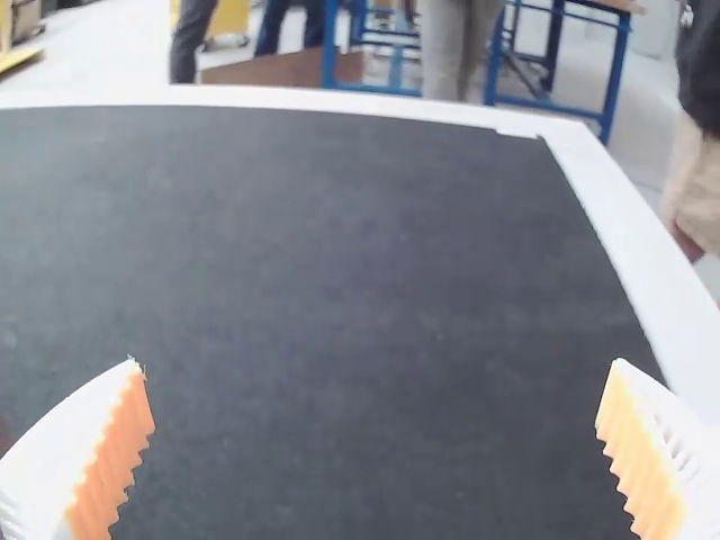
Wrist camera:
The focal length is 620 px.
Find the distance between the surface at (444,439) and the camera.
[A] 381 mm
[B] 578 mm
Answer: [A] 381 mm
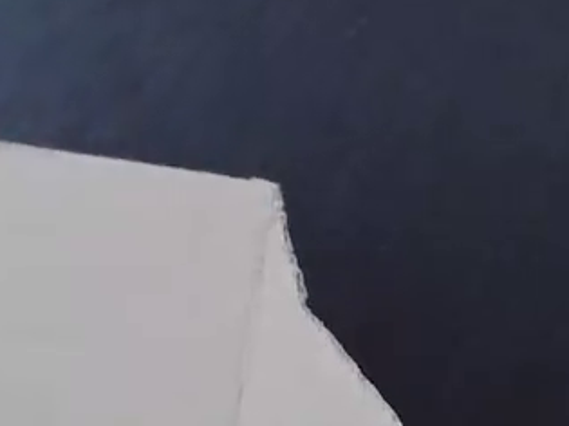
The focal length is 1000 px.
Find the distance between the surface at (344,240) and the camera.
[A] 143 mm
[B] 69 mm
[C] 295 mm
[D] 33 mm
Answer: [C] 295 mm
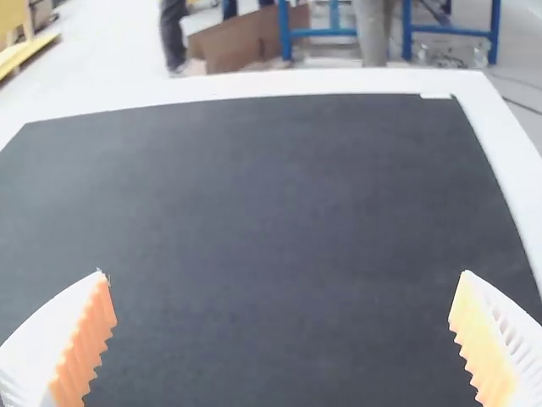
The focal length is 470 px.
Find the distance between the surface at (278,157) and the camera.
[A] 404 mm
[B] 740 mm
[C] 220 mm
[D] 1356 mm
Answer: [B] 740 mm
